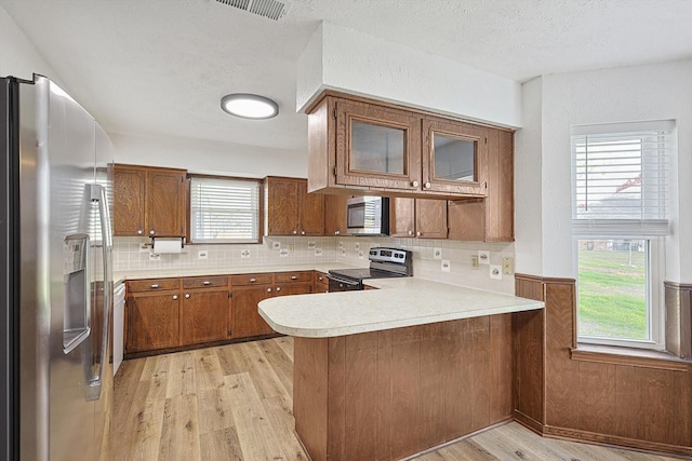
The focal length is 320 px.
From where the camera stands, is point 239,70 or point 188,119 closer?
point 239,70

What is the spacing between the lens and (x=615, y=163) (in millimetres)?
2133

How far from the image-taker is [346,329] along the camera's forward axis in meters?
1.54

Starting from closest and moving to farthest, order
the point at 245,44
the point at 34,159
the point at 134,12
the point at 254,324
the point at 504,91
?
the point at 34,159, the point at 134,12, the point at 245,44, the point at 504,91, the point at 254,324

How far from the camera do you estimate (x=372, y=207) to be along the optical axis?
343cm

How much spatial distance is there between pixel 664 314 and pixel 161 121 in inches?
175

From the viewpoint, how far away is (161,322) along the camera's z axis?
349cm

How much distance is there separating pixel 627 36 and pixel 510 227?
4.14ft

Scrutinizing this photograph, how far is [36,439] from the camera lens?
89 centimetres

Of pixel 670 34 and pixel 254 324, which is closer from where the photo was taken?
pixel 670 34

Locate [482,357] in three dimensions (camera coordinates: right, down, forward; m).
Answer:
(0.95, 0.89, 2.21)

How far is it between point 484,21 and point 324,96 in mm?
916

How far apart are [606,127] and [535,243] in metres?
0.90

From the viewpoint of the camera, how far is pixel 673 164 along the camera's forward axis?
2004mm

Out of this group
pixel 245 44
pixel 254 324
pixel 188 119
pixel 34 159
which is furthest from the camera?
pixel 254 324

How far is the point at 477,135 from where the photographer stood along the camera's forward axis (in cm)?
224

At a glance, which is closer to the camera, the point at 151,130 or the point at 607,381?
the point at 607,381

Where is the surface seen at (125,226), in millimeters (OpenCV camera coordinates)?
(-2458, -48, 3535)

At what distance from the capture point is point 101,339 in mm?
1302

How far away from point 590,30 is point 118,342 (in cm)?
427

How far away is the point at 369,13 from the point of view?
62.9 inches

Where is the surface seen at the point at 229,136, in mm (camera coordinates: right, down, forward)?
(-1418, -1148, 3861)

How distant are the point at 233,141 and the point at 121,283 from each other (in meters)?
2.09
